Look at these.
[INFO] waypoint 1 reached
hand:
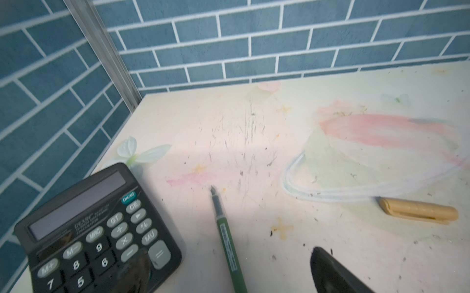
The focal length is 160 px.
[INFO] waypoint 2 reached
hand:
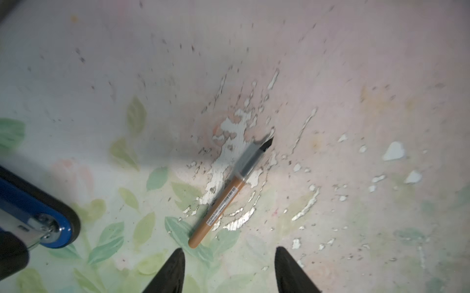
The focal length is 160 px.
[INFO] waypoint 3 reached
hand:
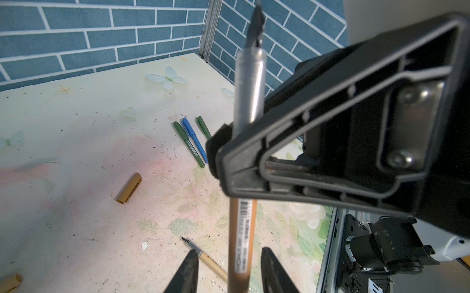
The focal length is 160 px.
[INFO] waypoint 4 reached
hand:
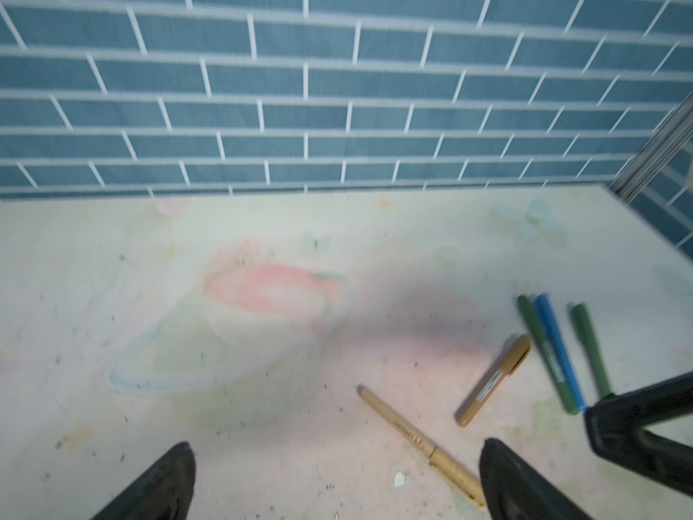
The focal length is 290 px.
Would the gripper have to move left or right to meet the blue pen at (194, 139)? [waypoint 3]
left
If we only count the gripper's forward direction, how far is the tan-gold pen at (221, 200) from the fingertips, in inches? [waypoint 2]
2.3
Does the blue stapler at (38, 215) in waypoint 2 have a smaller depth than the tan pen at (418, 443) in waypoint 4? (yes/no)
yes
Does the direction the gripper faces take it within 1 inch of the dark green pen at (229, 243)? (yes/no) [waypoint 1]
no
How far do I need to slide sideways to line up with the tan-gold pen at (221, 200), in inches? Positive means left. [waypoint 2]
0.2
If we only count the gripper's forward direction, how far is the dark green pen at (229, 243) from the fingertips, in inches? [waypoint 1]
2.1
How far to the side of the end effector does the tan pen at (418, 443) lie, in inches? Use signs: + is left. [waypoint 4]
-3.1
